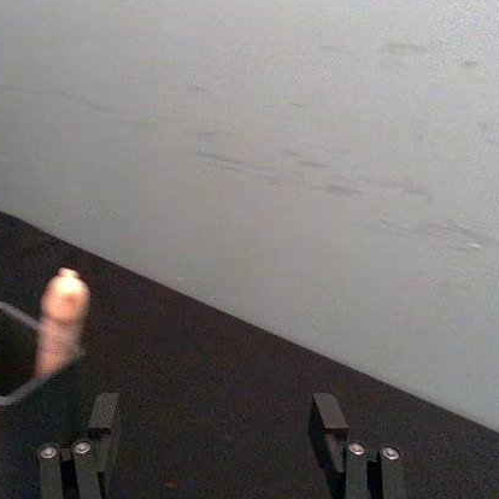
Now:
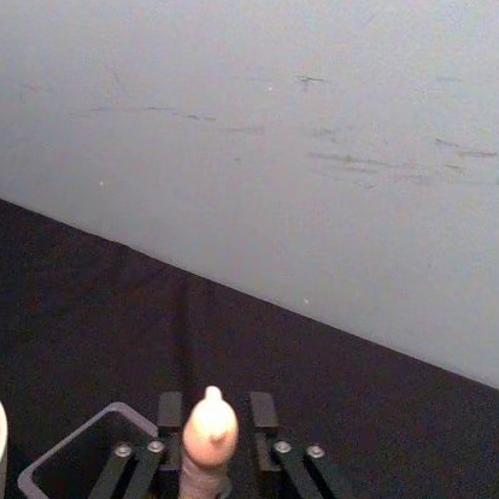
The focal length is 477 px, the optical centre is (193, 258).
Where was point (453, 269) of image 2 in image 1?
[295, 254]
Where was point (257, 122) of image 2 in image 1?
[150, 118]
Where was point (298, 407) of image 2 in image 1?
[163, 360]
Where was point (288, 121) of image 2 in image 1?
[176, 120]
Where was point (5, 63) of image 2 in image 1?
out of view
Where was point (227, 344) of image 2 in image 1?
[107, 308]
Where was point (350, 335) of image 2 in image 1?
[214, 308]
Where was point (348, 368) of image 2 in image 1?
[209, 332]
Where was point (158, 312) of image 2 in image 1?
[47, 279]
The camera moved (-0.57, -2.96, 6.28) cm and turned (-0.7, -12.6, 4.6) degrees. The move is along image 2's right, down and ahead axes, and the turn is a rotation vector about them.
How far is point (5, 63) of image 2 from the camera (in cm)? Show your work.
Match in image 1: out of view, so can't triangulate
Depth by eye ≈ 62.0 cm
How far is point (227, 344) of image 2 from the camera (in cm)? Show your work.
Match in image 1: (107, 308)
Lens distortion: small
With the camera's turn undone = (107, 308) rotated by (0.7, 12.6, -4.6) degrees = (217, 304)
Parallax in y = 304 − 344 = -40 px
Pixels from centre = 304 − 258 = 46 px
Depth = (focal length × move down − pixels from centre × move ahead) / parallax = (477 × (-2.96) − 46 × 6.28) / (-40) = (-1411.92 − 288.88) / (-40) = -1700.8 / (-40) = 42.5 cm
